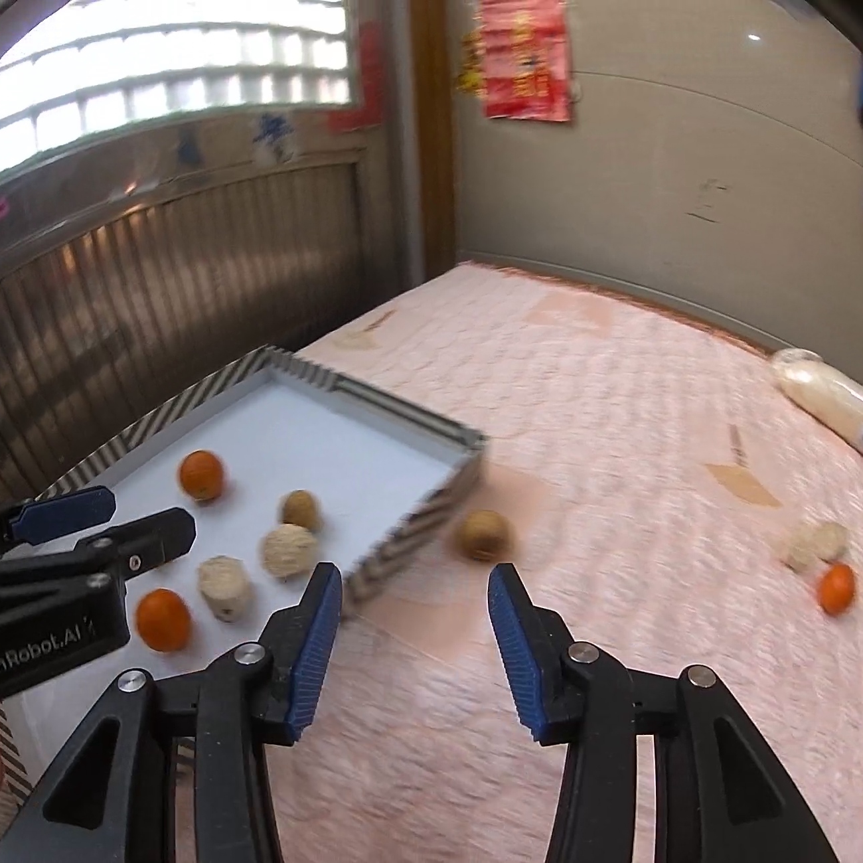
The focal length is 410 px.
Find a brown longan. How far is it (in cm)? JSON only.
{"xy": [483, 533], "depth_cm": 19.9}
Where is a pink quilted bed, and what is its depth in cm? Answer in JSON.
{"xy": [638, 425], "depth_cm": 28.8}
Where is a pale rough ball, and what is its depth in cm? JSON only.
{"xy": [289, 549], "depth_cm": 19.5}
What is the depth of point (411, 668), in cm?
17.0
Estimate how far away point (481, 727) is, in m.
0.15
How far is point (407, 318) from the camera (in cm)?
44.6
